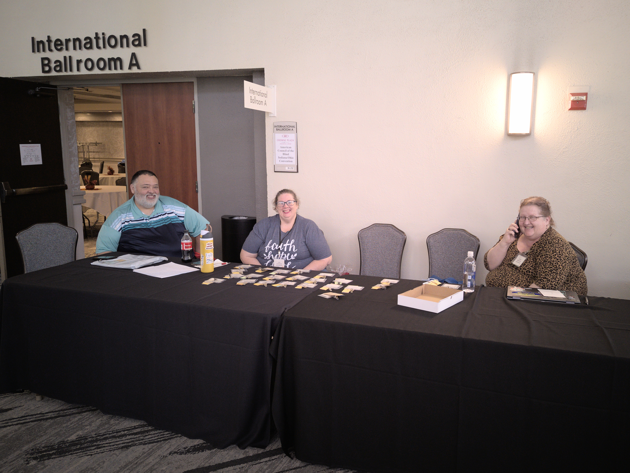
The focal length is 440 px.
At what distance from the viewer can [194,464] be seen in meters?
2.19

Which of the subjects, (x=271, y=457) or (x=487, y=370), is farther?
(x=271, y=457)

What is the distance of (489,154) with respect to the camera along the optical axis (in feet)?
12.3

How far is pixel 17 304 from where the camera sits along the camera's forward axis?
2.67 m

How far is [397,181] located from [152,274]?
2.30 meters

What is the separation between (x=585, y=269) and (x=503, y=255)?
1139 mm

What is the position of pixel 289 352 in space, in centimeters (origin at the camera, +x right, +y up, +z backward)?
(-12, -54, -208)

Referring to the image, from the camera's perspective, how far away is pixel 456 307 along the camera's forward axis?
2.16m

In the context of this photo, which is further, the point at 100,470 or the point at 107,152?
the point at 107,152

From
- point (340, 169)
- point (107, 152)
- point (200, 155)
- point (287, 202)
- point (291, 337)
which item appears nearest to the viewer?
point (291, 337)

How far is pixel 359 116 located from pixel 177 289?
95.7 inches

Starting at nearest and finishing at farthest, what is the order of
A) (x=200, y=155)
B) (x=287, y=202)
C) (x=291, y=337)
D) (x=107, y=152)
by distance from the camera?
(x=291, y=337) → (x=287, y=202) → (x=200, y=155) → (x=107, y=152)

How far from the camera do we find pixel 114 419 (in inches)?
102

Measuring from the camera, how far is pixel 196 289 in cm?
249

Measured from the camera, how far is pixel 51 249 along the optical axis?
3881 millimetres

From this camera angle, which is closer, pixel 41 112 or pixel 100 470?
pixel 100 470

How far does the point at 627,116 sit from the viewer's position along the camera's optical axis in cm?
336

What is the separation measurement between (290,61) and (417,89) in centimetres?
123

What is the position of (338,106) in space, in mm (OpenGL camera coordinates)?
(217, 1212, -4141)

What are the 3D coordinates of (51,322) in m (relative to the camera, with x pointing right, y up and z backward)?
(-1.54, -0.50, -2.59)

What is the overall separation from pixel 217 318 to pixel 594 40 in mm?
3434

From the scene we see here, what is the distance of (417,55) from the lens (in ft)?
12.6

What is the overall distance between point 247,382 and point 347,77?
116 inches
